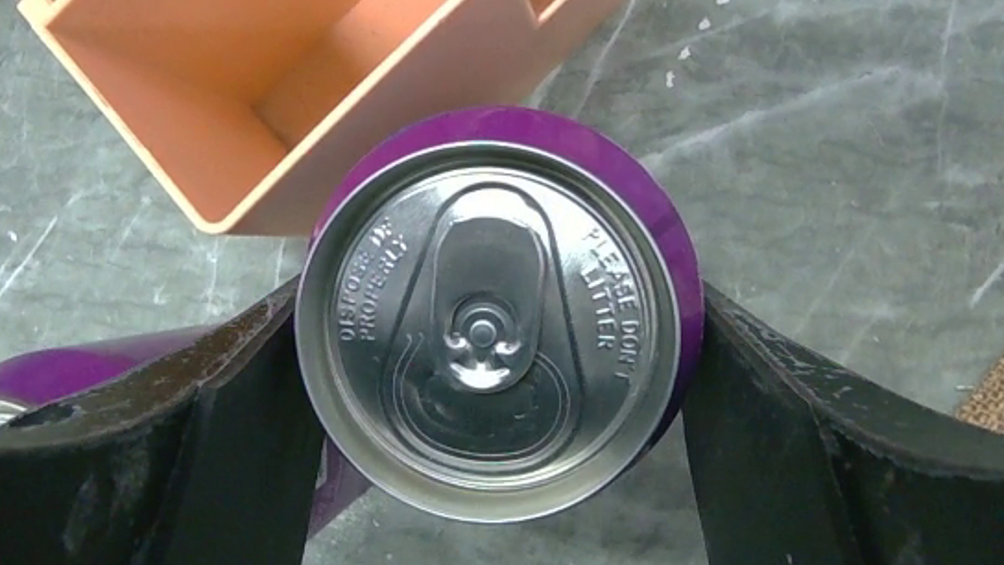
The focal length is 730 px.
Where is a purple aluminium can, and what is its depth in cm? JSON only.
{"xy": [501, 324], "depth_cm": 10.2}
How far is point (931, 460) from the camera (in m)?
0.064
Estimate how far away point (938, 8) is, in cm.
20.9
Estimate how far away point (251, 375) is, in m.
0.095
